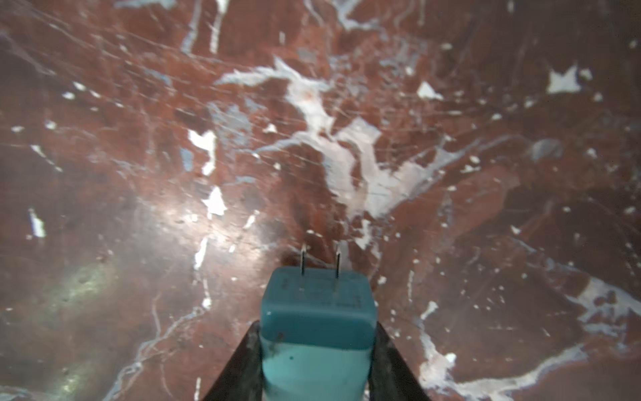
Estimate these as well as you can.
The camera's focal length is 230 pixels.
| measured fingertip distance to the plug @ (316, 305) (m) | 0.023 |
